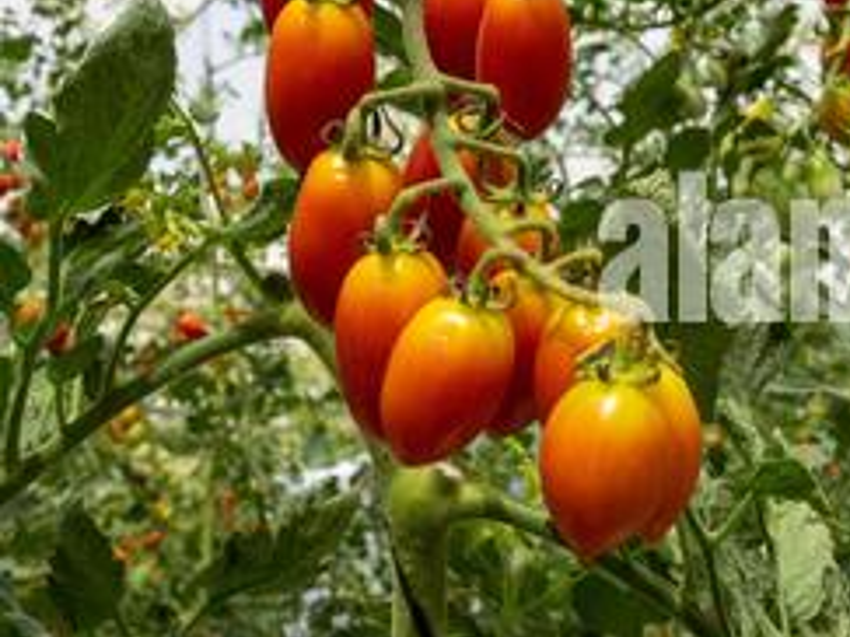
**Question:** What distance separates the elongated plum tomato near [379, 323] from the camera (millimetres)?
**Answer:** 614 mm from the camera.

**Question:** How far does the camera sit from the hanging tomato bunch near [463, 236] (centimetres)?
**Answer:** Around 64.0 cm.

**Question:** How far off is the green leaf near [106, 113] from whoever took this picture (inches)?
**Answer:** Somewhere near 27.5 in.

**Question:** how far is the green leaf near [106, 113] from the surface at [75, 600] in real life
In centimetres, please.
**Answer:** The distance is about 30.6 cm.

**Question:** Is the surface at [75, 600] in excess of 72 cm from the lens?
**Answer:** yes

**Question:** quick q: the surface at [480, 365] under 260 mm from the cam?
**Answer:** no

